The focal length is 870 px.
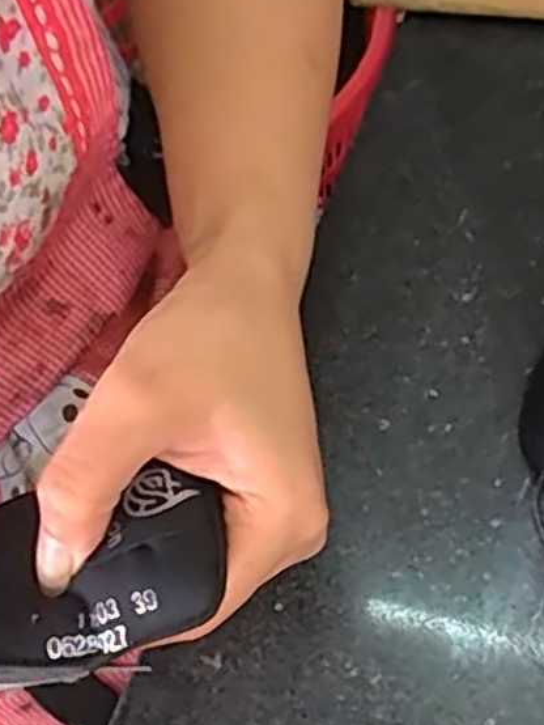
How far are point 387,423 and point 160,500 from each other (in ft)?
0.396

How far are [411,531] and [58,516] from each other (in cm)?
13.5

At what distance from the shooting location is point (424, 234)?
36.6cm

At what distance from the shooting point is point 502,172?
0.373 m

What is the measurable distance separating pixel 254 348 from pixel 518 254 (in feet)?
0.507

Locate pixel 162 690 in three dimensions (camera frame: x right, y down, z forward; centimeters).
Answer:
(-3.8, 11.2, 28.9)

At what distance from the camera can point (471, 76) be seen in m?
0.396

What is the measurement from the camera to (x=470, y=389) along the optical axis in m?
0.327

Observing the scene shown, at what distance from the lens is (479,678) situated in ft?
0.895

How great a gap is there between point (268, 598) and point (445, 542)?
0.214 feet

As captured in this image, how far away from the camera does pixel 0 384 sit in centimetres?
32.6

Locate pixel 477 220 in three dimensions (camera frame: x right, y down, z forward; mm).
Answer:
(84, -55, 363)

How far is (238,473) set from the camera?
0.228 metres

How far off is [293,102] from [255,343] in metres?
0.106

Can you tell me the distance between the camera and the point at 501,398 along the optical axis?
0.322 m

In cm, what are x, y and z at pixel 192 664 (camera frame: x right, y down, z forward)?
(-2.8, 10.4, 29.2)

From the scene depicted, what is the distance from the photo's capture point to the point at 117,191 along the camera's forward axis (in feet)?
1.152
